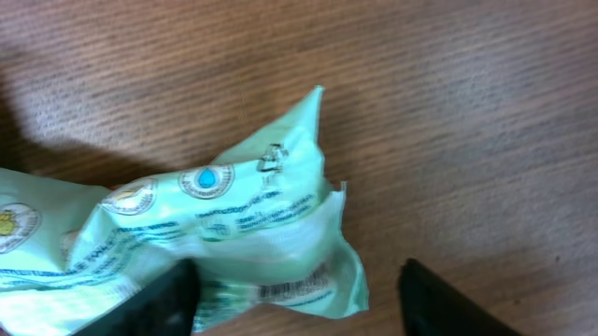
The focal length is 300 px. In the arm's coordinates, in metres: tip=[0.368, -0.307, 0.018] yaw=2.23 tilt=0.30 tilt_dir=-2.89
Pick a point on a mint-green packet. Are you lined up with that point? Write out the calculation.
Mint-green packet: at (215, 224)
Where the gripper would land: (297, 276)
Offset right in the image ≈ -0.023 m
Offset up in the image ≈ 0.021 m
Image right, in the arm's axes = (cos(yaw), sin(yaw)) = (cos(2.23), sin(2.23)) = (-0.612, 0.790)
Image up, in the arm's axes = (-sin(yaw), cos(yaw)) = (-0.790, -0.612)
Move = offset right × image right + offset up × image up = -0.023 × (-0.612, 0.790) + 0.021 × (-0.790, -0.612) = (-0.003, -0.031) m
Goal = tip + move = (0.368, -0.307) + (-0.003, -0.031) = (0.365, -0.338) m
Length of the move = √((-0.003)² + (-0.031)²) = 0.031 m
Lined up (within 0.02 m)? 0.031 ≥ 0.02, so no
